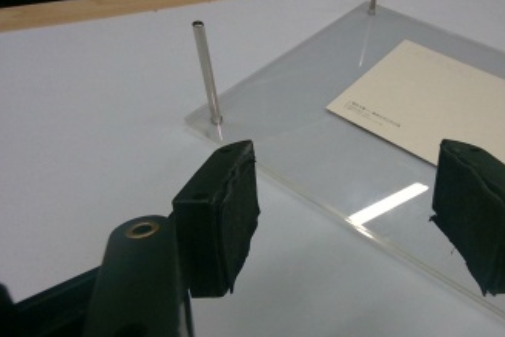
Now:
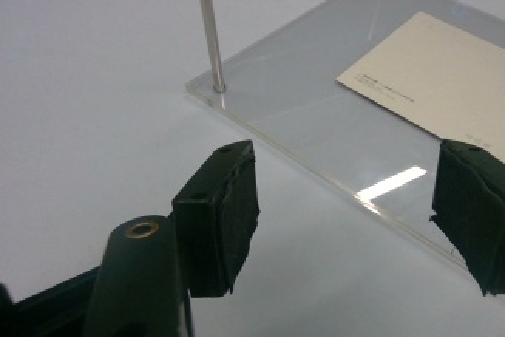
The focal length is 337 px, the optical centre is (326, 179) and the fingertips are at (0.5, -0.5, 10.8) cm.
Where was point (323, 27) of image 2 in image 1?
[314, 58]
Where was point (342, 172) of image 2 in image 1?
[332, 196]
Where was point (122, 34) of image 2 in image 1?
[124, 73]
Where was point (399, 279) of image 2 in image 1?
[392, 299]
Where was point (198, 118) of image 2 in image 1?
[196, 148]
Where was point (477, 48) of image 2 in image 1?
[461, 72]
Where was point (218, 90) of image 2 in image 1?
[215, 121]
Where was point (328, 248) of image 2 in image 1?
[321, 270]
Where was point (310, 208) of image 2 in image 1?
[303, 232]
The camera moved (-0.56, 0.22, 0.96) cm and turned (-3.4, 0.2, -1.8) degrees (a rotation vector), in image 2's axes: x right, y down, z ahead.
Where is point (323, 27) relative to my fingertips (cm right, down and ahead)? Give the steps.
Match in image 1: (314, 58)
Lens distortion: small
Without the rotation = (314, 58) rotated by (3.4, -0.2, 1.8) degrees = (317, 35)
Disparity in y = 35 − 27 = 8 px, too small to triangulate
Depth ≈ 27.2 cm
Right of the camera = (x − centre x) × depth ÷ focal length = (323 − 326) × 27.2 ÷ 337 = -0.2 cm
Down from the camera = (y − centre y) × depth ÷ focal length = (27 − 179) × 27.2 ÷ 337 = -12.3 cm
From the fingertips = (right, down, depth) − fingertips = (-0.2, -12.3, 27.2) − (0.5, -0.5, 10.8) = (-0.7, -11.8, 16.4) cm
If I closed now, would that point be between the fingertips? no
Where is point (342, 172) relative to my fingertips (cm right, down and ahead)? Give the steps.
Match in image 1: (332, 196)
Lens distortion: small
Without the rotation = (332, 196) rotated by (3.4, -0.2, 1.8) degrees = (331, 176)
Disparity in x = 331 − 342 = -11 px
Pixels from centre = 331 − 326 = 5 px
Depth = (focal length × move right − pixels from centre × move ahead) ÷ disparity = (337 × (-0.56) − 5 × 0.96) ÷ (-11) = (-188.72 − 4.8) ÷ (-11) = -193.52 ÷ (-11) = 17.6 cm
Right of the camera = (x − centre x) × depth ÷ focal length = (342 − 326) × 17.6 ÷ 337 = 0.8 cm
Down from the camera = (y − centre y) × depth ÷ focal length = (172 − 179) × 17.6 ÷ 337 = -0.4 cm
From the fingertips = (right, down, depth) − fingertips = (0.8, -0.4, 17.6) − (0.5, -0.5, 10.8) = (0.3, 0.1, 6.8) cm
If I closed now, would that point be between the fingertips? no
